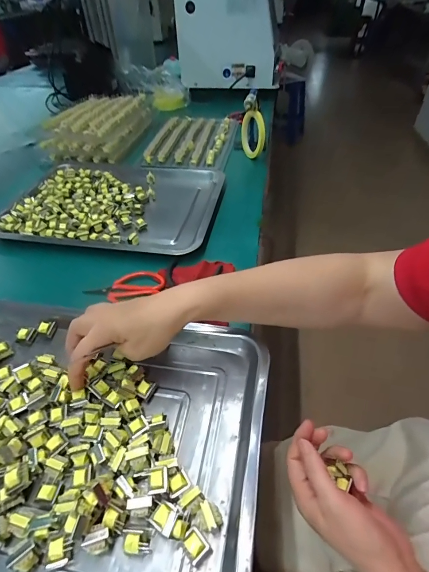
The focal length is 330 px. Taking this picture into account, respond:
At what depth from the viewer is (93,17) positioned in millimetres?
1017

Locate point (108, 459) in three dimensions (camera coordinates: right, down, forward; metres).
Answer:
(-0.094, 0.154, 0.292)

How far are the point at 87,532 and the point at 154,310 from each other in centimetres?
17.8

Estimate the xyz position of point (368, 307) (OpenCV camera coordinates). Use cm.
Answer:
(16.0, 2.3, 34.3)

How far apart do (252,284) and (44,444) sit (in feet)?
0.817

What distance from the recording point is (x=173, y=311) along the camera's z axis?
0.309 metres

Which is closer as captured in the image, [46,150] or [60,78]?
[46,150]

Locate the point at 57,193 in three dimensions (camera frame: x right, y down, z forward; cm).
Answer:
(-30.5, -18.1, 64.0)

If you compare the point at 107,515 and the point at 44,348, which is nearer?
the point at 107,515

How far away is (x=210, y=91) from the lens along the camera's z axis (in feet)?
3.512

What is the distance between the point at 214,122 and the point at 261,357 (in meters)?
0.732

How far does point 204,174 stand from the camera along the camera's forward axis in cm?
68.5

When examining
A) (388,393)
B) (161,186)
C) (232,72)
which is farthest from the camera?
(232,72)

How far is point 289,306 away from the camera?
34.1 centimetres

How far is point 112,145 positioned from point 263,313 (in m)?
0.573

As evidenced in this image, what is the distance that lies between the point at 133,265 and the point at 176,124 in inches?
21.91

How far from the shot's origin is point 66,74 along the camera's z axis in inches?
42.05

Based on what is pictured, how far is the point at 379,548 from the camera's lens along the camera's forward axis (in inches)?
10.56

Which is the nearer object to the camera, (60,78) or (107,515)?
(107,515)

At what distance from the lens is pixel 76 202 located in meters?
0.614

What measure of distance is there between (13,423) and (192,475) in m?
0.181

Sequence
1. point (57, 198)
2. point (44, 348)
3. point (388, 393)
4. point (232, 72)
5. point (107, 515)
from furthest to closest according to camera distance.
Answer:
point (232, 72) → point (388, 393) → point (57, 198) → point (44, 348) → point (107, 515)

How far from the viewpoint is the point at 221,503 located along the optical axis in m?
0.275
